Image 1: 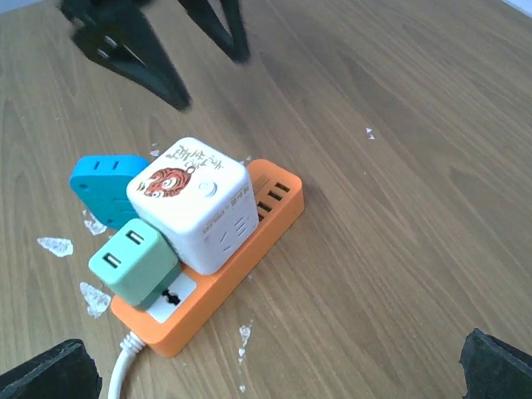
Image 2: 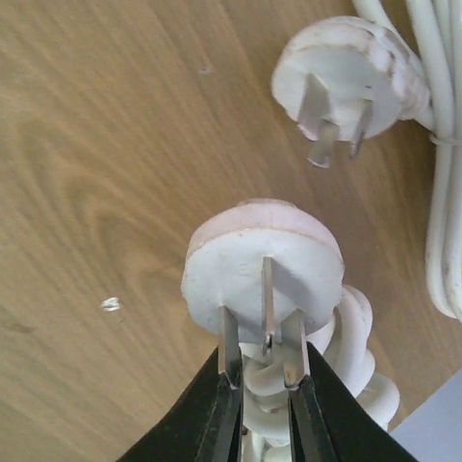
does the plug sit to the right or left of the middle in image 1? left
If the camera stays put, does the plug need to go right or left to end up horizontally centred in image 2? left
